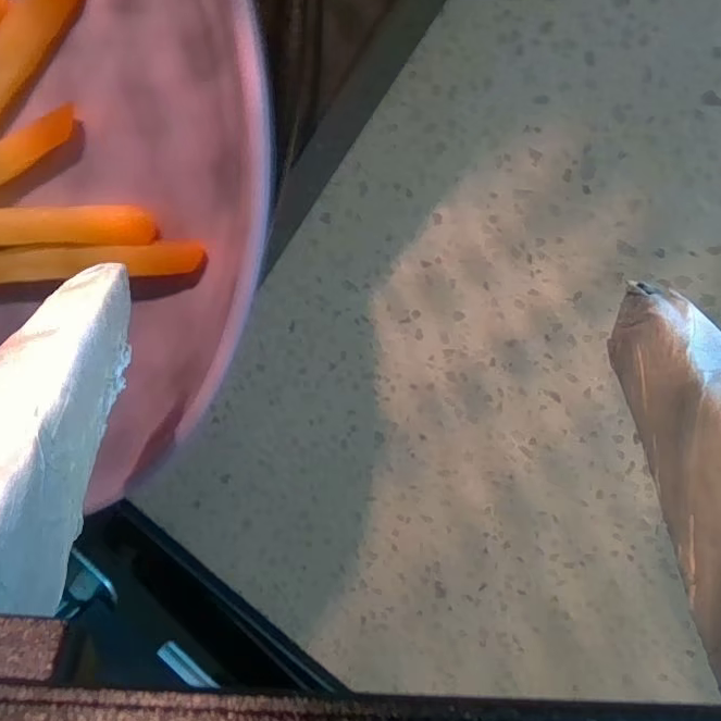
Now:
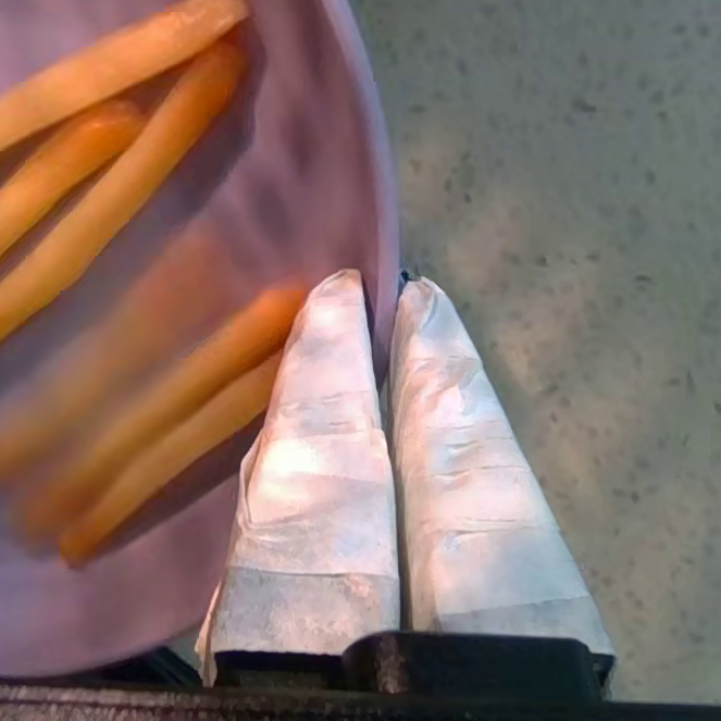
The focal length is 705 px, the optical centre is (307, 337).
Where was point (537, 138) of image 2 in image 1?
[664, 132]
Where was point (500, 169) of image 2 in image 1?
[623, 161]
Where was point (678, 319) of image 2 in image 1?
out of view
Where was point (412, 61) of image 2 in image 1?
[538, 52]
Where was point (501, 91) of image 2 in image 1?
[629, 84]
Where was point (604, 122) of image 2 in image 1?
out of view
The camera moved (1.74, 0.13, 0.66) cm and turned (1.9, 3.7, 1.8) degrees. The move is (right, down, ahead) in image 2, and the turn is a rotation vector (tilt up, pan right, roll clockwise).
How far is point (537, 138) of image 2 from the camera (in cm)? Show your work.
Same point in image 1: (664, 132)
Lens distortion: small
Without the rotation = (664, 132) rotated by (-1.9, -3.7, -1.8) degrees = (600, 153)
Disparity in x = 600 − 537 = 63 px
Pixels from centre = 600 − 307 = 293 px
Depth = (focal length × move right − pixels from centre × move ahead) ÷ disparity = (705 × 1.74 − 293 × 0.66) ÷ 63 = (1226.7 − 193.38) ÷ 63 = 1033.32 ÷ 63 = 16.4 cm
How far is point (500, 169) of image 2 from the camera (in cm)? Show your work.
Same point in image 1: (623, 161)
Lens distortion: small
Without the rotation = (623, 161) rotated by (-1.9, -3.7, -1.8) degrees = (563, 181)
Disparity in x = 563 − 500 = 63 px
Pixels from centre = 563 − 307 = 256 px
Depth = (focal length × move right − pixels from centre × move ahead) ÷ disparity = (705 × 1.74 − 256 × 0.66) ÷ 63 = (1226.7 − 168.96) ÷ 63 = 1057.74 ÷ 63 = 16.8 cm
